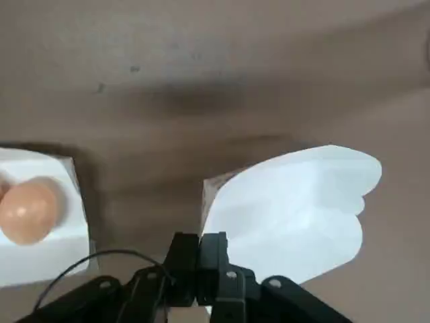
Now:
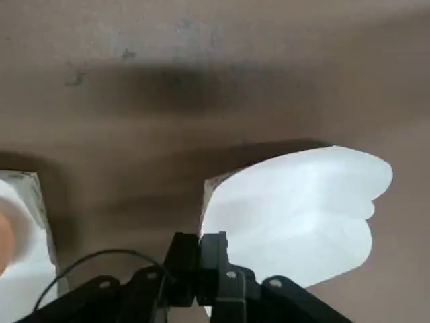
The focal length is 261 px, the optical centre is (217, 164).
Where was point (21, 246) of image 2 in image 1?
[64, 214]
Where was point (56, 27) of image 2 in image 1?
[85, 54]
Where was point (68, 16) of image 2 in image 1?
[92, 46]
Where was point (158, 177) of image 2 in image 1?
[161, 159]
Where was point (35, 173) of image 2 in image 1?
[71, 158]
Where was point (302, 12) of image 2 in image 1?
[261, 29]
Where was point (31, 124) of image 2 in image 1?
[69, 123]
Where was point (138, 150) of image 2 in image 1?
[145, 139]
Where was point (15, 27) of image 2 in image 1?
[58, 57]
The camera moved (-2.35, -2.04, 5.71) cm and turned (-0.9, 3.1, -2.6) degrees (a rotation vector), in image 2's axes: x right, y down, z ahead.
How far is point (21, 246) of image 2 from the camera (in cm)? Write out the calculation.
Match in image 1: (64, 214)
Lens distortion: small
Without the rotation = (64, 214) rotated by (0.9, -3.1, 2.6) degrees = (43, 204)
Disparity in y = 204 - 246 = -42 px
Pixels from centre = 204 - 164 = 40 px
Depth = (focal length * move down - pixels from centre * move ahead) / disparity = (261 * (-2.04) - 40 * 5.71) / (-42) = (-532.44 - 228.4) / (-42) = -760.84 / (-42) = 18.1 cm
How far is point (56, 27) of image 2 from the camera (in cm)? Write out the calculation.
Match in image 1: (85, 54)
Lens distortion: small
Without the rotation = (85, 54) rotated by (0.9, -3.1, 2.6) degrees = (71, 39)
Disparity in x = 71 - 56 = 15 px
Pixels from centre = 71 - 217 = -146 px
Depth = (focal length * move right - pixels from centre * move ahead) / disparity = (261 * (-2.35) - (-146) * 5.71) / 15 = (-613.35 - (-833.66)) / 15 = 220.31 / 15 = 14.7 cm
